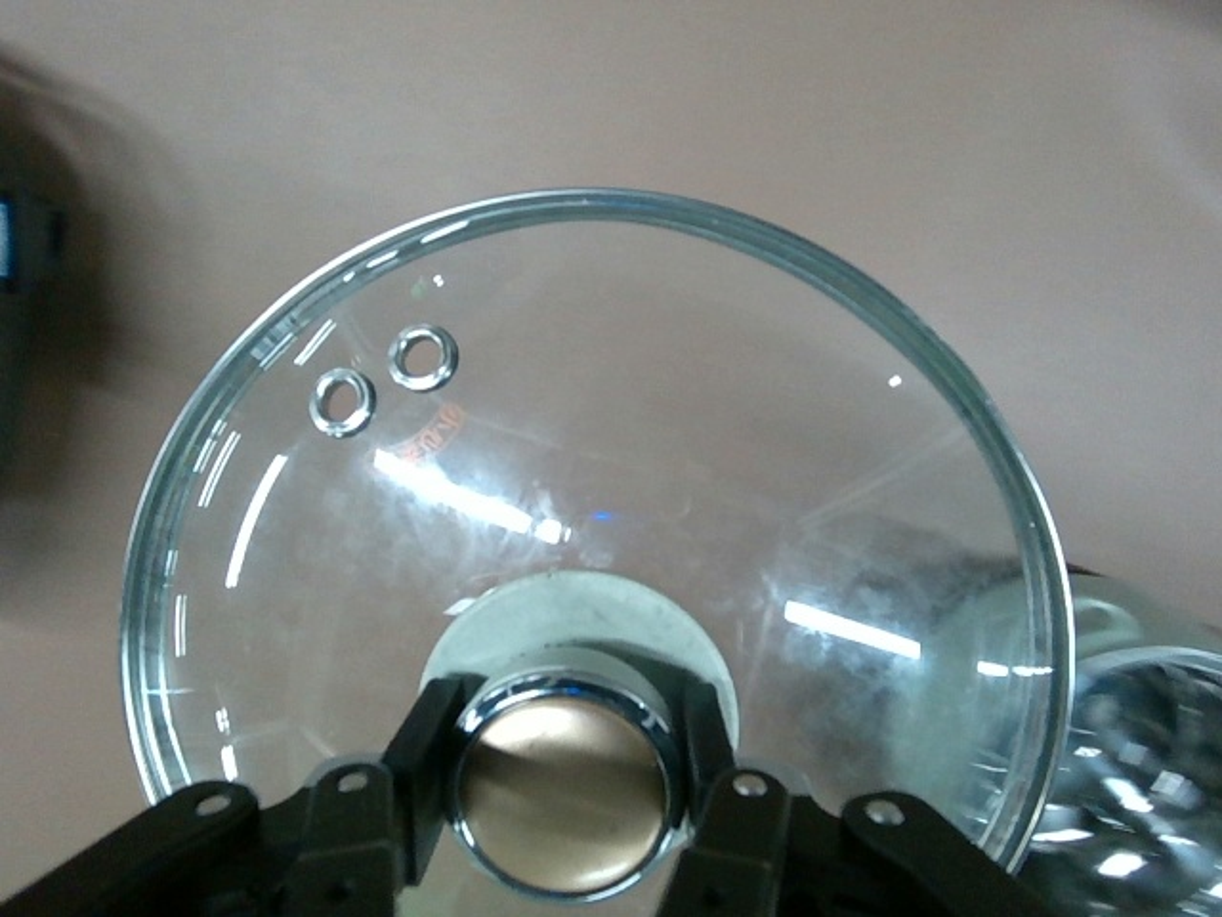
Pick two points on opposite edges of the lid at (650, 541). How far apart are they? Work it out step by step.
True size ≈ 25.4 cm
Edge pixels: (126, 591), (1042, 504)
Size in the image = √((1042 − 126)² + (591 − 504)²) = 920 px
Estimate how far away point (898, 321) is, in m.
0.20
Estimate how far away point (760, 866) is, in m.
0.09
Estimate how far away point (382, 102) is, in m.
0.50
